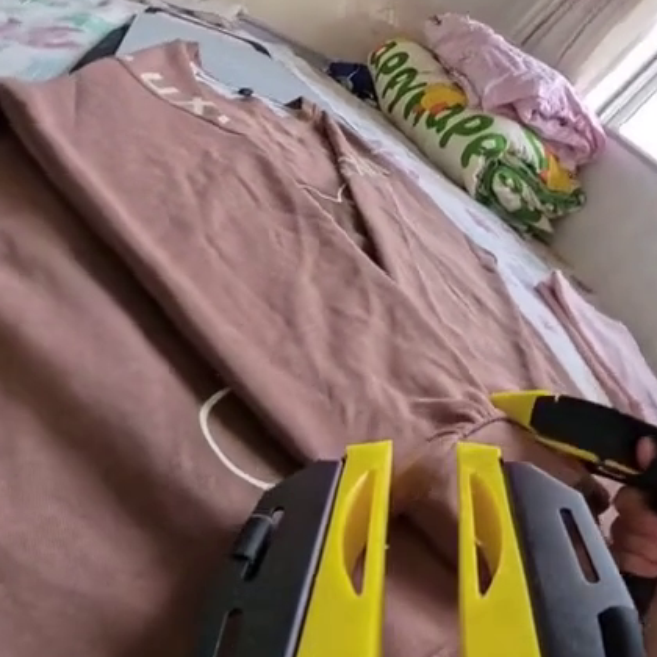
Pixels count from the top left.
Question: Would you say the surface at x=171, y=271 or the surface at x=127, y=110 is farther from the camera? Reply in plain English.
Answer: Of the surface at x=171, y=271 and the surface at x=127, y=110, the more remote from the camera is the surface at x=127, y=110.

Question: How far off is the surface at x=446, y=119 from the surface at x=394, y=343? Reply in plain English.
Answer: distance from the surface at x=394, y=343 to the surface at x=446, y=119 is roughly 1603 millimetres

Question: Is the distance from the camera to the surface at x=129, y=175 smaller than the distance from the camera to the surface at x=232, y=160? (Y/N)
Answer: Y

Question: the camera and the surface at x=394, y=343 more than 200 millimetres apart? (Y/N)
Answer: Y

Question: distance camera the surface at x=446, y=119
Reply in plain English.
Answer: The surface at x=446, y=119 has a depth from the camera of 1635 millimetres.

